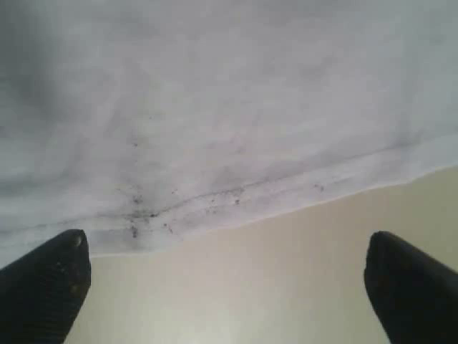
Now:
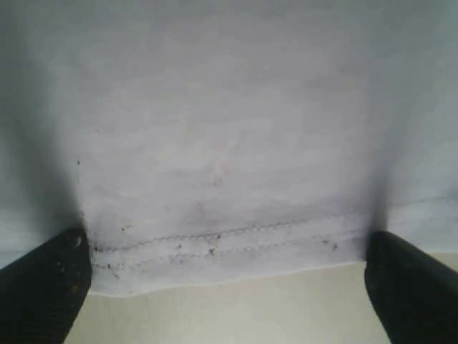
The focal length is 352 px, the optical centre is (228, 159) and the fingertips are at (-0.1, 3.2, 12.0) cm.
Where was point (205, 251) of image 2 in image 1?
[232, 202]
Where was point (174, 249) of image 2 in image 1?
[209, 203]
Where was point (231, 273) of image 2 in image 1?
[250, 216]
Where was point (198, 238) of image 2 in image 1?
[227, 193]
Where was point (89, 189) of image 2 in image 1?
[145, 165]
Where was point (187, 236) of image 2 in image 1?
[219, 192]
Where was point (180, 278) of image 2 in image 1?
[214, 224]
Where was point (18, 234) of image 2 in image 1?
[85, 205]
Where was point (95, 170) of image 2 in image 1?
[149, 150]
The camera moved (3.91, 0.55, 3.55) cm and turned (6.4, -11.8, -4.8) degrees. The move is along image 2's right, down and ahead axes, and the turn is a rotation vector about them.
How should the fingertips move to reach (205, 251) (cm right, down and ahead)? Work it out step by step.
In image 1: (232, 202)
Lens distortion: small
With the camera's turn undone = (232, 202) rotated by (-6.4, 11.8, 4.8) degrees = (301, 248)
Shift in x = 301 − 205 = 96 px
Pixels from centre = 301 − 228 = 73 px
Depth = (focal length × move right − pixels from centre × move ahead) / shift = (352 × 3.91 − 73 × 3.55) / 96 = (1376.32 − 259.15) / 96 = 1117.17 / 96 = 11.6 cm
Right of the camera = (x − centre x) × depth / focal length = (205 − 228) × 11.6 / 352 = -0.8 cm
Down from the camera = (y − centre y) × depth / focal length = (251 − 159) × 11.6 / 352 = 3.0 cm
From the fingertips = (right, down, depth) − fingertips = (-0.8, 3.0, 11.6) − (-0.1, 3.2, 12.0) = (-0.7, -0.2, -0.4) cm
Would closing now pinch that exact spot? yes
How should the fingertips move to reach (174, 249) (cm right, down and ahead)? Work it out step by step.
In image 1: (209, 203)
Lens distortion: small
With the camera's turn undone = (209, 203) rotated by (-6.4, 11.8, 4.8) degrees = (277, 246)
Shift in x = 277 − 174 = 103 px
Pixels from centre = 277 − 228 = 49 px
Depth = (focal length × move right − pixels from centre × move ahead) / shift = (352 × 3.91 − 49 × 3.55) / 103 = (1376.32 − 173.95) / 103 = 1202.37 / 103 = 11.7 cm
Right of the camera = (x − centre x) × depth / focal length = (174 − 228) × 11.7 / 352 = -1.8 cm
Down from the camera = (y − centre y) × depth / focal length = (249 − 159) × 11.7 / 352 = 3.0 cm
From the fingertips = (right, down, depth) − fingertips = (-1.8, 3.0, 11.7) − (-0.1, 3.2, 12.0) = (-1.7, -0.2, -0.3) cm
Would closing now pinch that exact spot? yes
